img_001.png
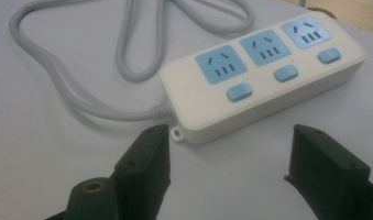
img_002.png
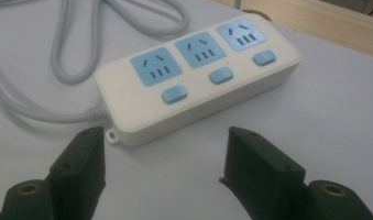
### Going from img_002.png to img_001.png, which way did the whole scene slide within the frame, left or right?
Right

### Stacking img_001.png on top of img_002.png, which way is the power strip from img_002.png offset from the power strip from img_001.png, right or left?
Left

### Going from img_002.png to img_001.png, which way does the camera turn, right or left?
Left

